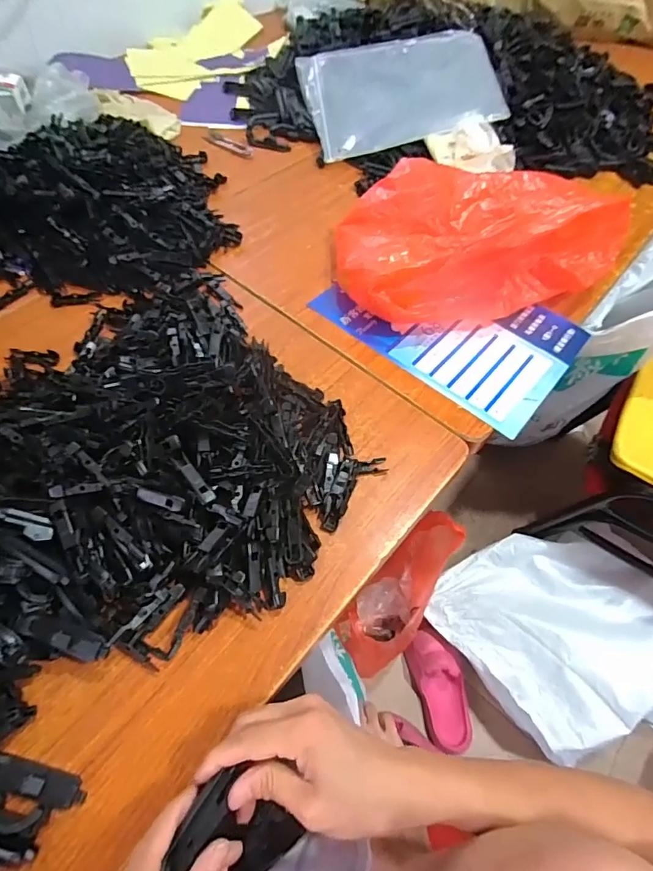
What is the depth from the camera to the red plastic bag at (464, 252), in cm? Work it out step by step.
Edge pixels: (334, 232), (613, 265)
Physical size across the view ≈ 34.7 cm
Size in pixels = √((613 − 334)² + (265 − 232)²) = 281 px
Focal length ≈ 460 px
Depth = focal length × physical size / size in pixels = 460 × 34.7 / 281 = 56.8 cm
